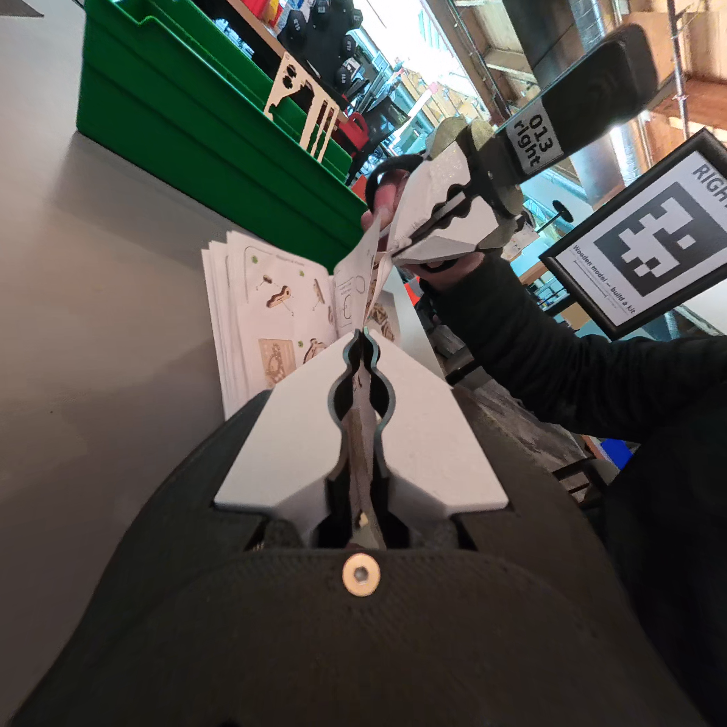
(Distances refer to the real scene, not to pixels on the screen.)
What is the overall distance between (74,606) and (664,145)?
6.18 metres

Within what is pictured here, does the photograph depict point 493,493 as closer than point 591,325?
Yes

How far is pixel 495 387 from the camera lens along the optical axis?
3.58m

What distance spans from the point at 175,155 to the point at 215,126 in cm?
4.5

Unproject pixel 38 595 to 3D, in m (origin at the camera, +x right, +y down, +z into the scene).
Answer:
(-0.104, 0.074, 0.098)

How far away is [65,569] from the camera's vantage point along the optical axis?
105 mm

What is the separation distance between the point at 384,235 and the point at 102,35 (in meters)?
0.23

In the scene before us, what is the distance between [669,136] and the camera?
12.397ft

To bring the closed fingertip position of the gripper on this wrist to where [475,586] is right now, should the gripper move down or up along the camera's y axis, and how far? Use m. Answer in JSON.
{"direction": "down", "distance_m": 0.050}

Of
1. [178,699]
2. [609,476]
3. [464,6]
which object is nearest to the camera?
[178,699]

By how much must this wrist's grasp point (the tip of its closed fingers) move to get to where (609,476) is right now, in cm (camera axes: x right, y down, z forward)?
(37.1, 18.6, 30.8)

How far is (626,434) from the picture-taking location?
337mm

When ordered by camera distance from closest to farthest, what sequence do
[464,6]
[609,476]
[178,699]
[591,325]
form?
[178,699], [609,476], [591,325], [464,6]

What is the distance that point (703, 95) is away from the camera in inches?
124.90

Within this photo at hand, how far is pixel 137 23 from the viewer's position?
0.20m

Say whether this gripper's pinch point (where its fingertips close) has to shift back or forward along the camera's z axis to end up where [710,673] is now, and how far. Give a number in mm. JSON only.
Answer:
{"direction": "forward", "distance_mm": 74}

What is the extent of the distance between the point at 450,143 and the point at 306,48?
5.391 feet

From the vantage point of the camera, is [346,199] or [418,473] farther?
[346,199]

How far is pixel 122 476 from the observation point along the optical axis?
0.13 meters

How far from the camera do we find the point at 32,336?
0.14 metres

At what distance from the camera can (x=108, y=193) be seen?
8.78 inches

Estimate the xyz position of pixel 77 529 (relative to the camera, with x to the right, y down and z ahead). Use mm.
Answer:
(-105, 61, 112)

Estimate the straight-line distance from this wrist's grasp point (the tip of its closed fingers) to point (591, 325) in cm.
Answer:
459.7

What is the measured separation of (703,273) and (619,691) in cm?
84.9

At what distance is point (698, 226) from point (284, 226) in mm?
760

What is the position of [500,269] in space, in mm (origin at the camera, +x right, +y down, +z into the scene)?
(135, -93, 300)
